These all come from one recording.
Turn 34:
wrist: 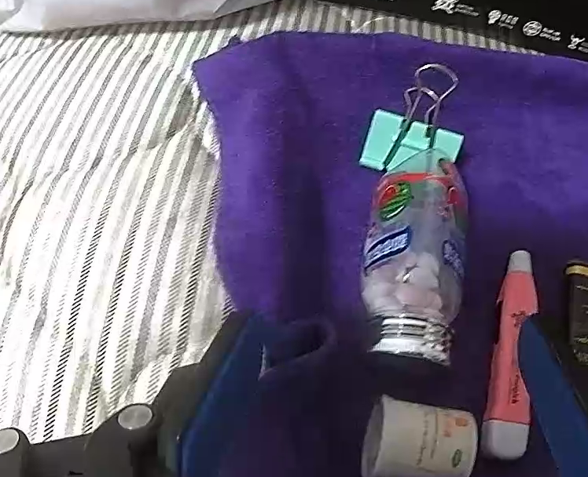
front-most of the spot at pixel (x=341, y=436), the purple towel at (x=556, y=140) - The spot at pixel (x=341, y=436).
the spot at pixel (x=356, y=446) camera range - 0.150 m.
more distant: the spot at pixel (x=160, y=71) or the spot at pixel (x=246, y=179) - The spot at pixel (x=160, y=71).
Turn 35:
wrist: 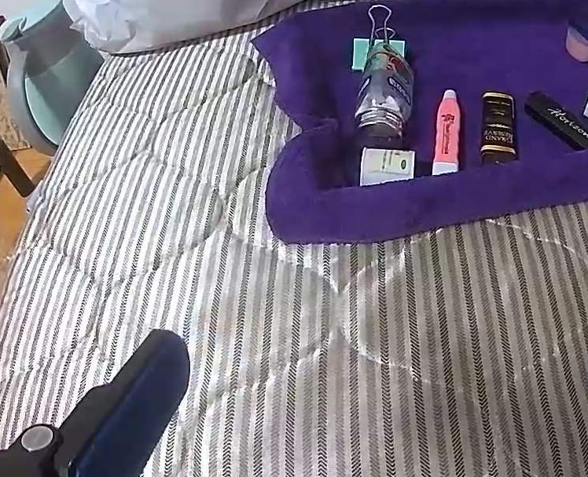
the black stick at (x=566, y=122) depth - 0.287 m.
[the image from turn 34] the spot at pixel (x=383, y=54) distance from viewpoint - 0.216 m.
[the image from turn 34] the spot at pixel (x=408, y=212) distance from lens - 0.167 m.
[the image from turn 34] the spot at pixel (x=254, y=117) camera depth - 0.189 m.
